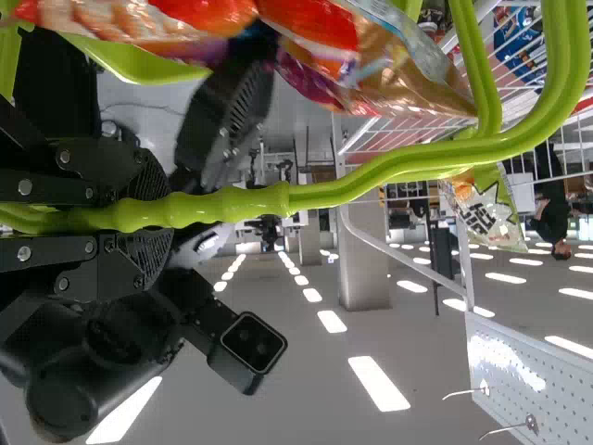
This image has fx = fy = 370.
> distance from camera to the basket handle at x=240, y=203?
~13.3 cm
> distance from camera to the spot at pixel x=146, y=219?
~13.3 cm
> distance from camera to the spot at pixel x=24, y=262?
~10.7 cm
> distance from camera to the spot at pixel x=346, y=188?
~14.0 cm
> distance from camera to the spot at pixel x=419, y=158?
~13.5 cm
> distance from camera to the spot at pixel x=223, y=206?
~13.2 cm
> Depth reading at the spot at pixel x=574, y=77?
~11.7 cm
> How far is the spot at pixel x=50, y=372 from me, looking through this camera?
~28.0 cm
